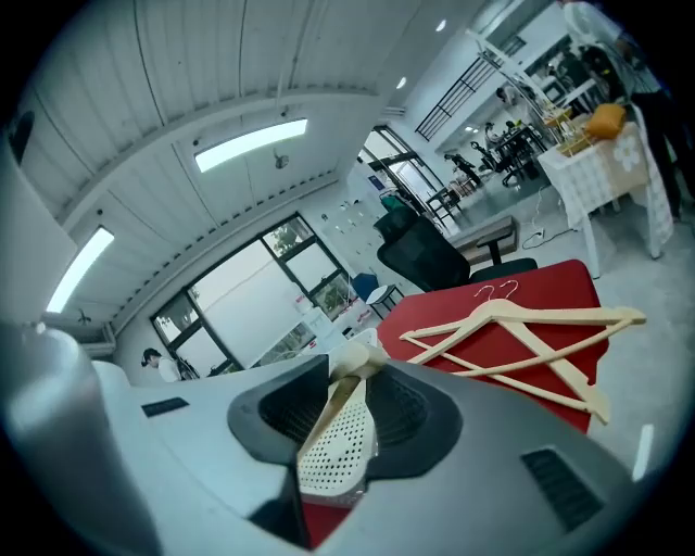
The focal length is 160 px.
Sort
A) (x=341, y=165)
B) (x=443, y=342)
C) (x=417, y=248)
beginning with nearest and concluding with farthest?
(x=443, y=342), (x=417, y=248), (x=341, y=165)

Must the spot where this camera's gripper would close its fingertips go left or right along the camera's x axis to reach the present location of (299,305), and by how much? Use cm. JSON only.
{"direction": "left", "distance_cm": 64.9}

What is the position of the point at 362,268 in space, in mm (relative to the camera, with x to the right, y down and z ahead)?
(309, -114, 2826)

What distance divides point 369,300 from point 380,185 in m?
3.209

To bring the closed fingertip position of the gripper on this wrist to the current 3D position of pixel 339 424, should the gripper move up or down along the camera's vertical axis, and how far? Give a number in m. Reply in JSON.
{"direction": "down", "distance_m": 0.275}

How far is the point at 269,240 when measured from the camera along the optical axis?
2.991m

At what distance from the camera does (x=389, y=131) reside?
5032mm

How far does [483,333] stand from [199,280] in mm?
3569

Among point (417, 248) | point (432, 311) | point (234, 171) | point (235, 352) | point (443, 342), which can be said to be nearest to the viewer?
point (443, 342)

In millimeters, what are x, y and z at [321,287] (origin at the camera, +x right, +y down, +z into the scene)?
(-432, 231, 3146)

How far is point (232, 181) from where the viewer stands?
71.42 inches

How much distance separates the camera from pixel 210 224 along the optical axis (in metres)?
2.119

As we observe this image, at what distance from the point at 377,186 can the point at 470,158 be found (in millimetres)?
3525

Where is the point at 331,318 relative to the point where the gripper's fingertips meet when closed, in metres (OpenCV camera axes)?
(-0.235, 0.784, 2.990)

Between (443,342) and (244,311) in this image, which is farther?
(244,311)

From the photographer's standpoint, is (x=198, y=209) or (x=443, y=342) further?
(x=198, y=209)

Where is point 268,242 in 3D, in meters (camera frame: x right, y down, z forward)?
(-1.457, -0.630, 2.976)

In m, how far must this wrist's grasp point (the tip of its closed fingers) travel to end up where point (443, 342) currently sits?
0.291

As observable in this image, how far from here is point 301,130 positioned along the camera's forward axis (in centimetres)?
145.1

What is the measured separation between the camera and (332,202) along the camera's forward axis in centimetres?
335.7

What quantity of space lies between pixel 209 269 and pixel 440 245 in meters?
3.421

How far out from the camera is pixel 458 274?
0.958m

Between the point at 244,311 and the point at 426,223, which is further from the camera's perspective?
the point at 244,311

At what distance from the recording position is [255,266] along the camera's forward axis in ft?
9.212

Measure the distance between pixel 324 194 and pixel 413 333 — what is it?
11.644ft

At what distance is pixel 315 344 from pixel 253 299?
139.4 centimetres

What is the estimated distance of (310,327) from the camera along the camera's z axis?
226.8cm
